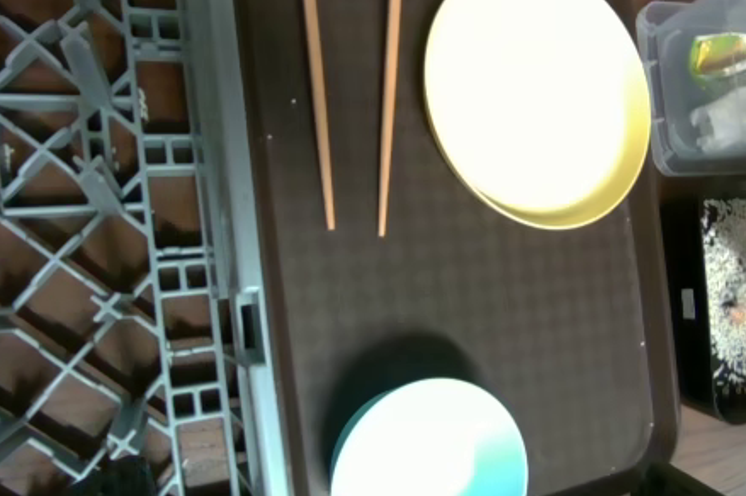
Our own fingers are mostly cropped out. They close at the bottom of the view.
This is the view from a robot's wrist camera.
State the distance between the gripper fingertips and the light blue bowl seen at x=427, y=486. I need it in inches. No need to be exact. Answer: 11
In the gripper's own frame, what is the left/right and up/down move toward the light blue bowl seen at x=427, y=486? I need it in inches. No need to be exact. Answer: right 1, down 8
